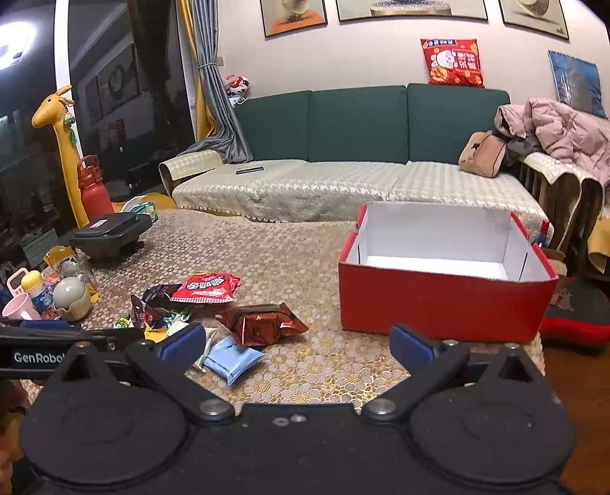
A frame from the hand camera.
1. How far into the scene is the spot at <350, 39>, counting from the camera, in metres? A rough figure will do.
1.45 m
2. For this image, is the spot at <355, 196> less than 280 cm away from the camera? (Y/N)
Y
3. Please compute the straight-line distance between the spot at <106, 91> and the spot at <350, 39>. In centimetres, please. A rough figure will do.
220 cm
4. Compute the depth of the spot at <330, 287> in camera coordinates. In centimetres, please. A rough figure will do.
48 cm
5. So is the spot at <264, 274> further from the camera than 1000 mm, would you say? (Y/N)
N
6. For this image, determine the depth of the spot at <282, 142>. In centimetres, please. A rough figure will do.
183 cm
